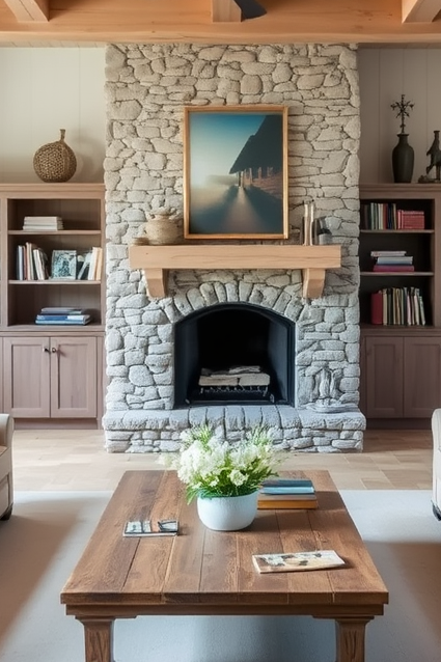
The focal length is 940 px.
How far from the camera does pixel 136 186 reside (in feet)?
23.1

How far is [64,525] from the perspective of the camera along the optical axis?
5.00 meters

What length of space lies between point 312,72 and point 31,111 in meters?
2.41

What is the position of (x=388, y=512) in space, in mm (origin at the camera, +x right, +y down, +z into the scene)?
(922, 990, 5176)

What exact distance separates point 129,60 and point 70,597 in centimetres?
488

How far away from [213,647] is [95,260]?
181 inches

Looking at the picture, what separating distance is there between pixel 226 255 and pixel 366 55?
7.56 ft

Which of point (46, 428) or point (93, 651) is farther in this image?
point (46, 428)

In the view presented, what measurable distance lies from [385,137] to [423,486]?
3.29m

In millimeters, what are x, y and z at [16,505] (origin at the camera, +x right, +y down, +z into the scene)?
(-1159, 990, 5386)

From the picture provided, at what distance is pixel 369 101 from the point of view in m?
7.79

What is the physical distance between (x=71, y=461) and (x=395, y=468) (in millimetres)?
2215

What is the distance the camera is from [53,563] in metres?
4.40

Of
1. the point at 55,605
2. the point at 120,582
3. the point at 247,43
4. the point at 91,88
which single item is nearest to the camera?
the point at 120,582

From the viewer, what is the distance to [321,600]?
2968 millimetres

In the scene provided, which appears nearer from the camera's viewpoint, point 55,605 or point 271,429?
point 55,605

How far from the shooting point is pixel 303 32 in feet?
19.2

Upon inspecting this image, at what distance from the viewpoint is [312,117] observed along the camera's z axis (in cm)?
701

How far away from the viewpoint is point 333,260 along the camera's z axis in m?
6.79

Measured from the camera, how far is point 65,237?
799 cm

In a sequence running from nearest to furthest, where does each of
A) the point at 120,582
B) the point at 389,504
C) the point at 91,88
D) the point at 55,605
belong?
the point at 120,582 < the point at 55,605 < the point at 389,504 < the point at 91,88

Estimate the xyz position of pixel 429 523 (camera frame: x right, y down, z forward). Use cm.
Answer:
(110, 101, 496)
